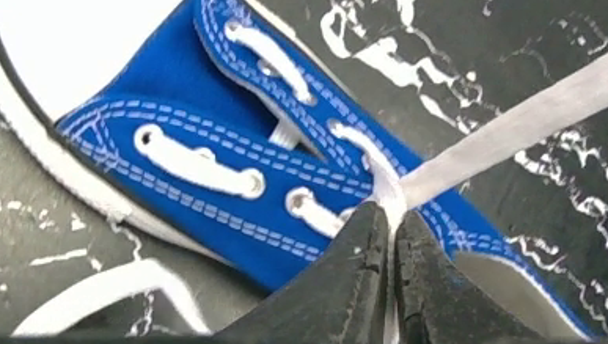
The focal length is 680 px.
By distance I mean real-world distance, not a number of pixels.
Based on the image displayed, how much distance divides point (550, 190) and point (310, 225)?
15.2 centimetres

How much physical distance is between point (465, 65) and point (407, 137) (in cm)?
4.8

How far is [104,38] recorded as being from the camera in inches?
8.52

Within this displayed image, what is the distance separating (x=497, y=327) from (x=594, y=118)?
27.7cm

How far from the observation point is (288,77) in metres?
0.23

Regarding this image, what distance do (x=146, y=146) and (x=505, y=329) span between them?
0.15m

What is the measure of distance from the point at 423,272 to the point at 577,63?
264 millimetres

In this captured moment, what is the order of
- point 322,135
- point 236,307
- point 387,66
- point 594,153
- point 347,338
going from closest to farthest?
1. point 347,338
2. point 322,135
3. point 236,307
4. point 387,66
5. point 594,153

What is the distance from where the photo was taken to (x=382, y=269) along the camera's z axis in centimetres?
12.5

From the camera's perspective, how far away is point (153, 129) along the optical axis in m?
0.21

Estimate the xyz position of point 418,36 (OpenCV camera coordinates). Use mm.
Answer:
(52, -61, 301)

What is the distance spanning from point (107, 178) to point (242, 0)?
0.08 meters

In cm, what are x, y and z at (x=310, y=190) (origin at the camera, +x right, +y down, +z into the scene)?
(0.3, 0.6, 21.0)

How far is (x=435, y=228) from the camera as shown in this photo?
8.59 inches

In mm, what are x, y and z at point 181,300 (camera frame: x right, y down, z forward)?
(-42, 46, 253)

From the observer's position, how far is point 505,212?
301 millimetres

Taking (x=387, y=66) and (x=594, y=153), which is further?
(x=594, y=153)

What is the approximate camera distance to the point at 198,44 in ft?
0.75

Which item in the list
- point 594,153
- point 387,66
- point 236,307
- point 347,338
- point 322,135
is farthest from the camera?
point 594,153

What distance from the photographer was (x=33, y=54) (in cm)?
21.4

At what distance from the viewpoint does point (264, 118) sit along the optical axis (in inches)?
8.98

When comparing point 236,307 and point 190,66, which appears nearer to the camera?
point 190,66

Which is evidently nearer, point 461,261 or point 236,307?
point 461,261
